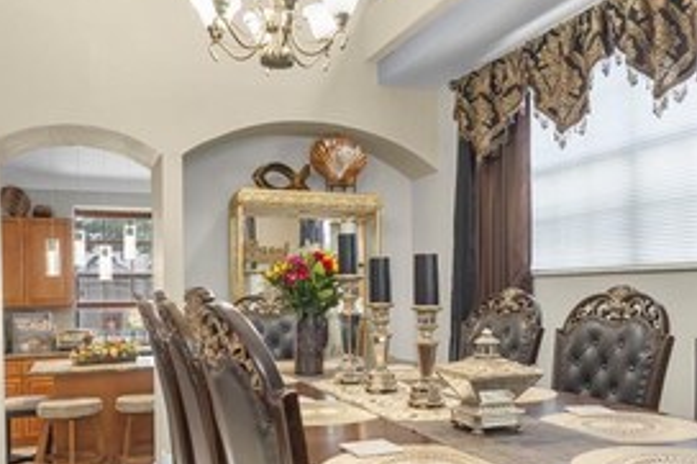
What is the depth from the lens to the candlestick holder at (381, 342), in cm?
257.5
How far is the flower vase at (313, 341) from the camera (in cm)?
312.7
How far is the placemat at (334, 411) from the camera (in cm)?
216.0
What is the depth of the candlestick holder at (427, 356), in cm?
227.9
